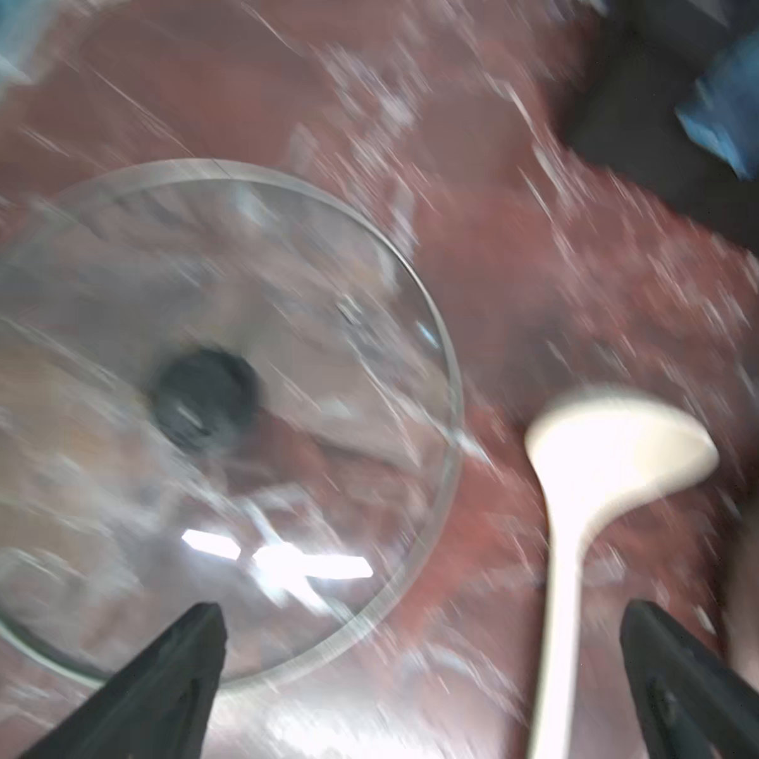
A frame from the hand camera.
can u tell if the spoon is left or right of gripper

Right, no doubt.

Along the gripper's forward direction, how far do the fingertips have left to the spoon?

11.4 cm or so.

